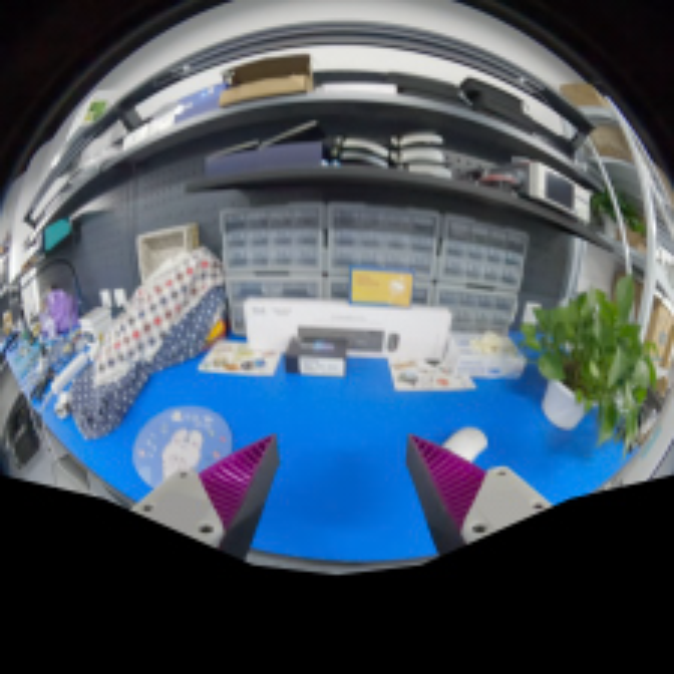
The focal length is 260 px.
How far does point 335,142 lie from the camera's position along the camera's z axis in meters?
0.48

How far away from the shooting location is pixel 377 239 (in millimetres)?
612

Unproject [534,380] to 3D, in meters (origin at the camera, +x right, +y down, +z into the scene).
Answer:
(0.555, 0.126, 0.581)

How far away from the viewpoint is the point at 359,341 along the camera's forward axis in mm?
667

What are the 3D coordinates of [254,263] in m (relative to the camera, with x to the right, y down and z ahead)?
(-0.223, -0.195, 0.662)

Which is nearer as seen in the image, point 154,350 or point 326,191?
point 154,350

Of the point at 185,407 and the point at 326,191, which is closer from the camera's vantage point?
the point at 185,407

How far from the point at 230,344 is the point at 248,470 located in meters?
0.68

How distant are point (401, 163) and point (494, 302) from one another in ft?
1.50

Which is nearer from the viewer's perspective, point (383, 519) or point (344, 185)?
point (383, 519)

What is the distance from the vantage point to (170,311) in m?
0.59

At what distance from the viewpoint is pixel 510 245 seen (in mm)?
580

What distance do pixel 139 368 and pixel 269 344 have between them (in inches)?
14.53

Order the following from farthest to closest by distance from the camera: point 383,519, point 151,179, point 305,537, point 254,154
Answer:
1. point 151,179
2. point 254,154
3. point 383,519
4. point 305,537

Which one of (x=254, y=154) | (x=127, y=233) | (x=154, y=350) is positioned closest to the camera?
(x=254, y=154)

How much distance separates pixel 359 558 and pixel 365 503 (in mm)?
92

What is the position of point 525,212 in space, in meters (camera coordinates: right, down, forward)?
(0.466, -0.308, 0.470)

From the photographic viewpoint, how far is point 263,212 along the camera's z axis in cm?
59.3

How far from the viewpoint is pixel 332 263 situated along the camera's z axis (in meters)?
0.65

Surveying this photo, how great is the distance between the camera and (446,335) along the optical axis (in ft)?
2.11

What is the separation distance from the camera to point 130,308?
570 mm

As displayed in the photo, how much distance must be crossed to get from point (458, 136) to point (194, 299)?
940mm

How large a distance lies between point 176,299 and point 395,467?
648mm
